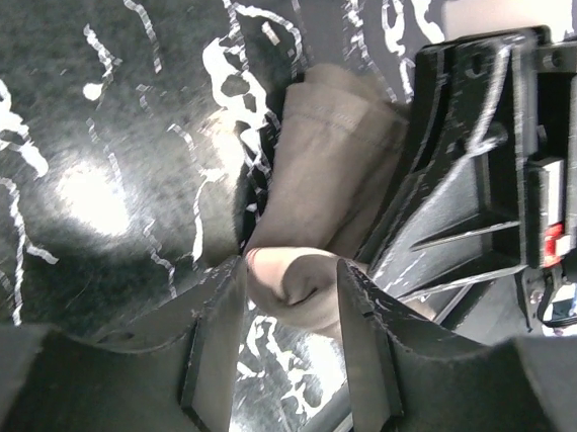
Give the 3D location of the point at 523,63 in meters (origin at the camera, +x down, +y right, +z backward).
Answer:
(-0.056, 0.086, -0.140)

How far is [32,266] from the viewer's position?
0.461 ft

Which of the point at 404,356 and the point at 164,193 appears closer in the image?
the point at 404,356

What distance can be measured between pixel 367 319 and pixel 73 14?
5.83 inches

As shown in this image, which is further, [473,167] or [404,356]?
[473,167]

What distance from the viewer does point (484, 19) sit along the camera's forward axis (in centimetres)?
16.4

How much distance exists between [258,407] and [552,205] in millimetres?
167

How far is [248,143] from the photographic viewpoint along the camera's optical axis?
7.54 inches

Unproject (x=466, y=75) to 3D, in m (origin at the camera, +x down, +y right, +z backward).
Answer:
(-0.055, 0.070, -0.152)

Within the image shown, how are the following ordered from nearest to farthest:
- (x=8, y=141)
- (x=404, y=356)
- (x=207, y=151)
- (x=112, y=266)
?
(x=404, y=356) → (x=8, y=141) → (x=112, y=266) → (x=207, y=151)

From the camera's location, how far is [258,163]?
7.70 inches

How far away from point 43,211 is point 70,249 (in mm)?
16

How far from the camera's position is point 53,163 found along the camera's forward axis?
0.143 meters

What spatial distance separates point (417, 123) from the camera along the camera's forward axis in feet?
0.591

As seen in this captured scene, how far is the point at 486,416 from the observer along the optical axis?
45mm

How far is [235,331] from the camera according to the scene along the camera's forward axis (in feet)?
0.412

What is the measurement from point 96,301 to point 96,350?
0.127 meters

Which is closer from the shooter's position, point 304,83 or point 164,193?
point 164,193

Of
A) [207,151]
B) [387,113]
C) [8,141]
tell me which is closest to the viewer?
[8,141]

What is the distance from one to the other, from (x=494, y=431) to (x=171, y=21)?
179mm

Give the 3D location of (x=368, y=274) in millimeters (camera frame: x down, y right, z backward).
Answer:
(25, 34, -166)

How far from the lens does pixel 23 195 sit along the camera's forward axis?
13.8 centimetres
